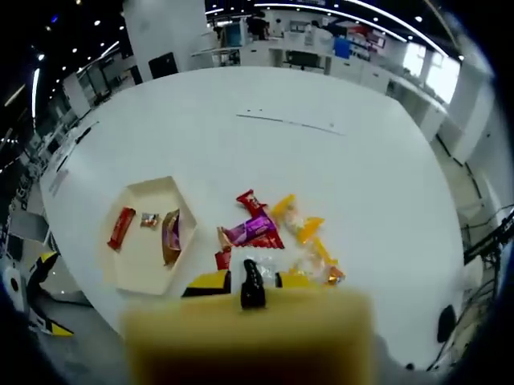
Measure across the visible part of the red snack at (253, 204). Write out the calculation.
Real span ~ 3.9 cm
Edge pixels: (244, 194), (261, 212)
Span in pixels = sqrt((261 - 244)**2 + (212 - 194)**2) = 25 px
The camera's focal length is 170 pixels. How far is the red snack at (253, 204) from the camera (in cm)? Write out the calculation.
Depth = focal length * real span / span in pixels = 170 * 3.9 / 25 = 26.5 cm
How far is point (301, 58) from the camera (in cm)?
208.5
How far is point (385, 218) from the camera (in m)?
0.235
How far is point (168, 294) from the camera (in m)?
0.192
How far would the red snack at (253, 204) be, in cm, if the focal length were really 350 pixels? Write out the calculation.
Depth = focal length * real span / span in pixels = 350 * 3.9 / 25 = 54.6 cm
